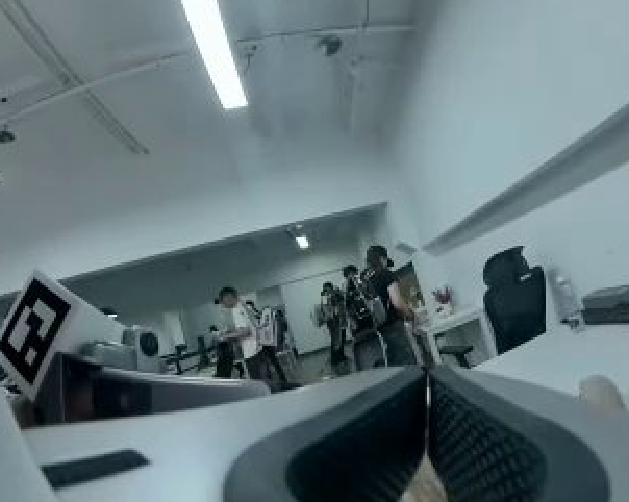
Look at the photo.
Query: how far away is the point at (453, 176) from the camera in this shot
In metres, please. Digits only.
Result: 2.083
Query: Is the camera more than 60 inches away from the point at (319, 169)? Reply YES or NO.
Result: YES
